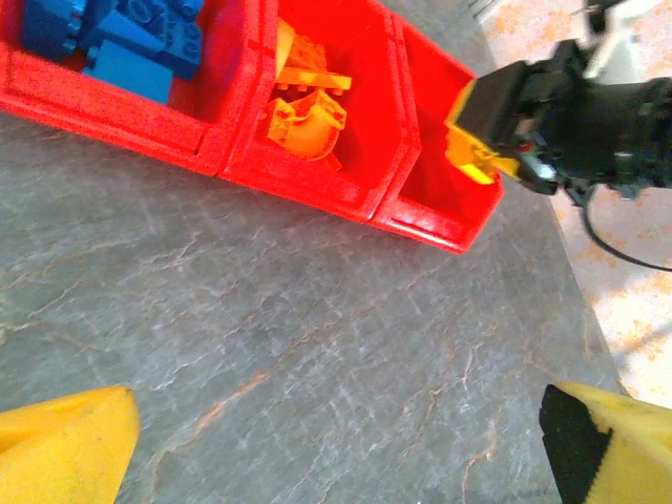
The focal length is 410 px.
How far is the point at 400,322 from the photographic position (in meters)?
0.34

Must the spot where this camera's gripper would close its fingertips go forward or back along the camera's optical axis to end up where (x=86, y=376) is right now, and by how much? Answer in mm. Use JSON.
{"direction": "forward", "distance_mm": 105}

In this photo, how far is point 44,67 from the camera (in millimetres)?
190

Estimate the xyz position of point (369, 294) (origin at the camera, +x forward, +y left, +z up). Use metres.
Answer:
(0.333, -0.031, -0.033)

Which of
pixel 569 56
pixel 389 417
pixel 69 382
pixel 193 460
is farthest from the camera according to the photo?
pixel 389 417

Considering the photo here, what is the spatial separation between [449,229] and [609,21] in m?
0.18

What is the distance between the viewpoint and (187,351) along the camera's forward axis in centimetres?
23.1

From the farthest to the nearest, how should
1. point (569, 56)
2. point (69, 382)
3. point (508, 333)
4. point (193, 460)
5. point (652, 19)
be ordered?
point (652, 19), point (508, 333), point (569, 56), point (193, 460), point (69, 382)

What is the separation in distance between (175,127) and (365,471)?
247 mm

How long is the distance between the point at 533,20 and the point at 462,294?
0.55 metres

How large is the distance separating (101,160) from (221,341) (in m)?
0.13

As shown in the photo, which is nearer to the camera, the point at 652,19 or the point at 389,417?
the point at 389,417

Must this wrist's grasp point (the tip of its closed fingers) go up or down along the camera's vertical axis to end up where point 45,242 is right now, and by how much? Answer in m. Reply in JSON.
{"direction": "up", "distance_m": 0.040}

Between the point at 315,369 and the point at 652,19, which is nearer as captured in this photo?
the point at 315,369

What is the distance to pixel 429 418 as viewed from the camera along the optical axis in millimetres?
329

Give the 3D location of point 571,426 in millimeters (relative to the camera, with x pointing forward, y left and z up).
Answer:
(81, -47, -34)

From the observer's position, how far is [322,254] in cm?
31.6

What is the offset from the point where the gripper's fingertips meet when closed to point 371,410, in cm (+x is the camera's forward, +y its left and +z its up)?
(20.2, -2.8, -7.8)

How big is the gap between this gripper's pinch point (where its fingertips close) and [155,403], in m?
0.16

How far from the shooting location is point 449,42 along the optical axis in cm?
60.5

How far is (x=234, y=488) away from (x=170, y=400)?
0.06m

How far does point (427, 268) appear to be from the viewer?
39.0 centimetres

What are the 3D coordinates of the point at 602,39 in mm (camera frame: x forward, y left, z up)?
(256, -170, 134)

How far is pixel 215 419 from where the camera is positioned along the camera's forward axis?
0.23 meters

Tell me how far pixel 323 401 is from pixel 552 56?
258mm

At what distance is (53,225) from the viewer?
0.21 meters
